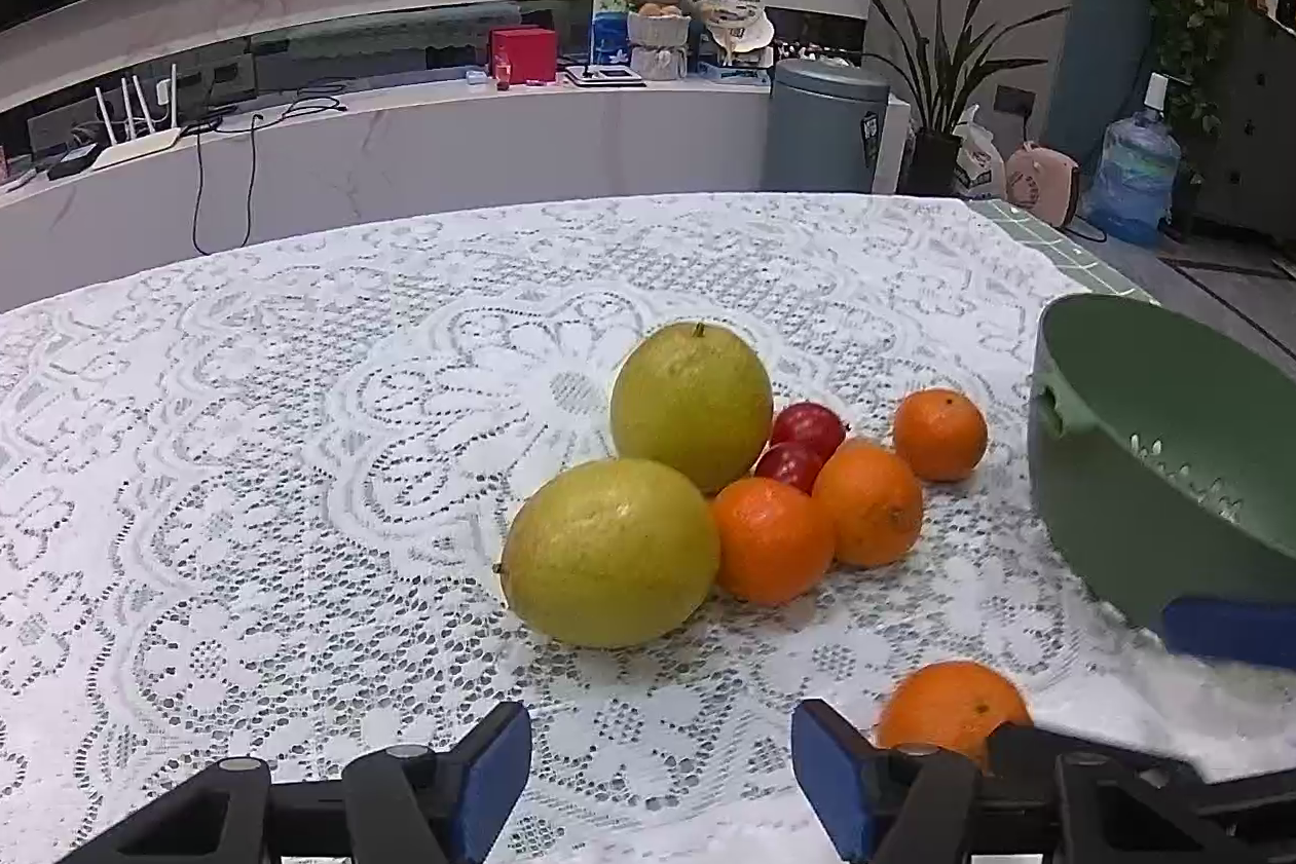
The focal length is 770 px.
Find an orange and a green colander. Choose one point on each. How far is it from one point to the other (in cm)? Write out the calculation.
Orange: at (778, 537), depth ≈ 25.0 cm
Green colander: at (1200, 425), depth ≈ 33.6 cm
Offset across the image ≈ 26.0 cm
Depth offset = 33.6 - 25.0 = 8.6 cm
Total distance = √(offset across the image² + depth offset²) = √(26.0² + 8.6²) = 27.4 cm
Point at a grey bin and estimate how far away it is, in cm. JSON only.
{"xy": [823, 134], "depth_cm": 139.4}
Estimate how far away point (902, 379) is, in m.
0.395
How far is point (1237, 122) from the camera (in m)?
1.833
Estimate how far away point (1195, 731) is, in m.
0.234
